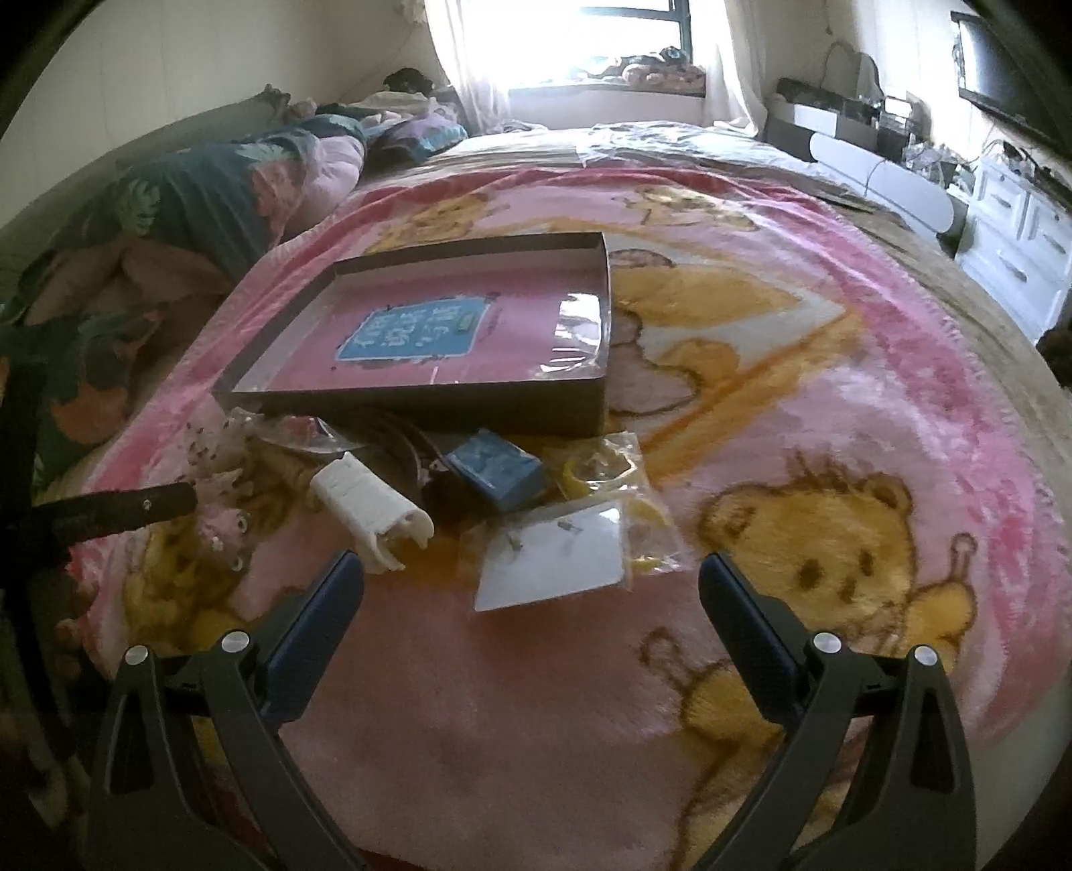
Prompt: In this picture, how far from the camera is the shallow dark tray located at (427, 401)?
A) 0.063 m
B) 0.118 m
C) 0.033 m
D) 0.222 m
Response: D) 0.222 m

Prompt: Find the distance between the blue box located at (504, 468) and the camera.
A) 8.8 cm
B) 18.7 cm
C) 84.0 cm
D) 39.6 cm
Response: B) 18.7 cm

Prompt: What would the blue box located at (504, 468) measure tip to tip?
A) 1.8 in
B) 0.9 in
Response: A) 1.8 in

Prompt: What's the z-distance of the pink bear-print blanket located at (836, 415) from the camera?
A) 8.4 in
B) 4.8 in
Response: A) 8.4 in

